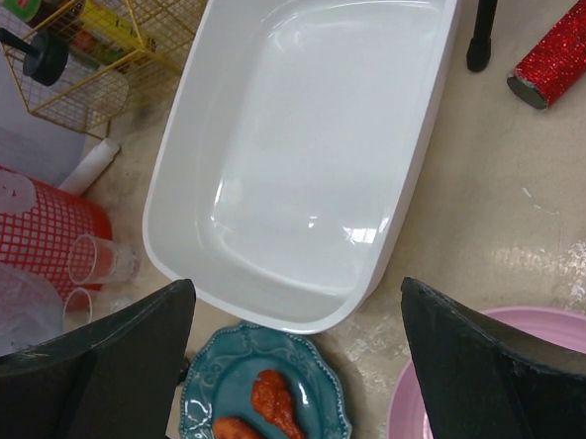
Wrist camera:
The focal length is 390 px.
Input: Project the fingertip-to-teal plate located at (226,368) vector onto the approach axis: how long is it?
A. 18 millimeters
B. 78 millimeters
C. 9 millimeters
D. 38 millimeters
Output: B
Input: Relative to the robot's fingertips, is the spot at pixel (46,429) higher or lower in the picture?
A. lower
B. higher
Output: A
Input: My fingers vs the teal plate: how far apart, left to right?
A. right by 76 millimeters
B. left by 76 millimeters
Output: B
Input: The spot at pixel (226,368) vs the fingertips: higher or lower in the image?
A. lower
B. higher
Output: A
